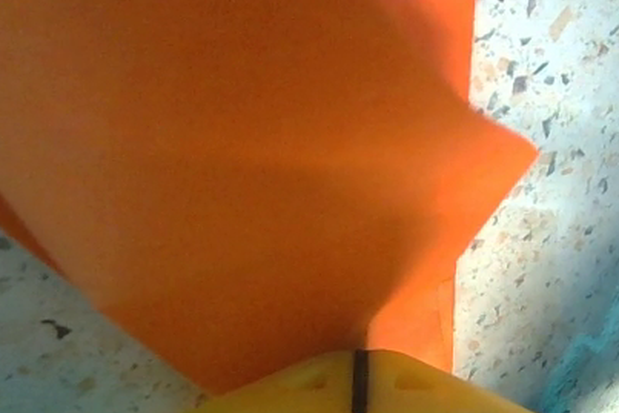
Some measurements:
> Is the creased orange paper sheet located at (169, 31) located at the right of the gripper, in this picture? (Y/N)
N
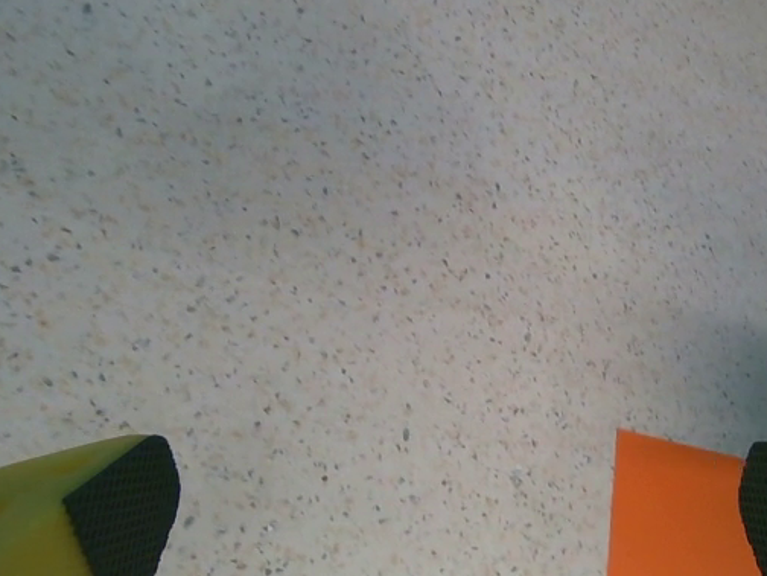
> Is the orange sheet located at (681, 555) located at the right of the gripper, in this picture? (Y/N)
Y
